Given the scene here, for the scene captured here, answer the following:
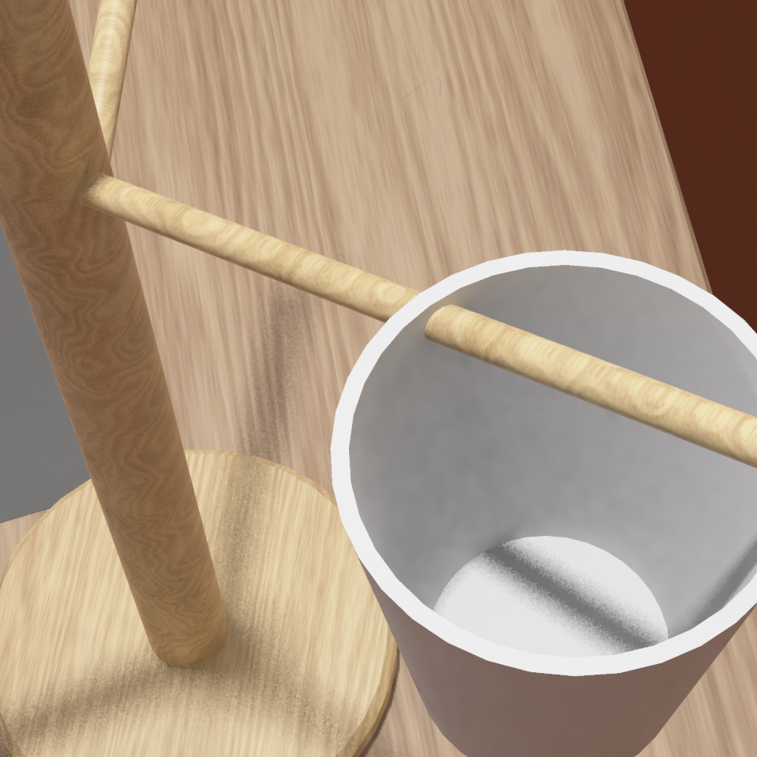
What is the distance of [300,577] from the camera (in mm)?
625

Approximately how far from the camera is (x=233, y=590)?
24.56 inches

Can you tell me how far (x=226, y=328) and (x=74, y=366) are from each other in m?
0.243

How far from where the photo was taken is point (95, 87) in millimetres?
438

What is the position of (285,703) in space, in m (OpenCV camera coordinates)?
(-0.029, 0.101, 0.604)

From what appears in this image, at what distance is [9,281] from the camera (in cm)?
70.1

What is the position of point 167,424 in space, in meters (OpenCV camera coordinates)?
(-0.053, 0.012, 0.488)

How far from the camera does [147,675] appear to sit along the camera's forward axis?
61.0cm

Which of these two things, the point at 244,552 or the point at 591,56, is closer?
the point at 244,552

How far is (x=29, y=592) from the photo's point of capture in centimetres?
62.6

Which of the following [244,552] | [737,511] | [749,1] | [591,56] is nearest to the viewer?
[737,511]

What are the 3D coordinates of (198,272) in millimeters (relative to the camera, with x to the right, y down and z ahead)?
(-65, -38, 701)

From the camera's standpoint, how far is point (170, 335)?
68.8cm

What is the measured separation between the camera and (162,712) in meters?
0.604

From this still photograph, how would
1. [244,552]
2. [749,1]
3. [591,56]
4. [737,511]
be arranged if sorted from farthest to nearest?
[749,1] > [591,56] > [244,552] > [737,511]

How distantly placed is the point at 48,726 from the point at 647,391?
0.346 m

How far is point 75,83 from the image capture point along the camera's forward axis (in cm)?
36.9

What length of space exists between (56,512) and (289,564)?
8.0 centimetres

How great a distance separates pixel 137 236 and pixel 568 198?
0.521ft

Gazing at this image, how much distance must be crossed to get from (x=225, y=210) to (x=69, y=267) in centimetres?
30.6

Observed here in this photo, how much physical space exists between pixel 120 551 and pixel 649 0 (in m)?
0.633

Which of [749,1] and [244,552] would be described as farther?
[749,1]
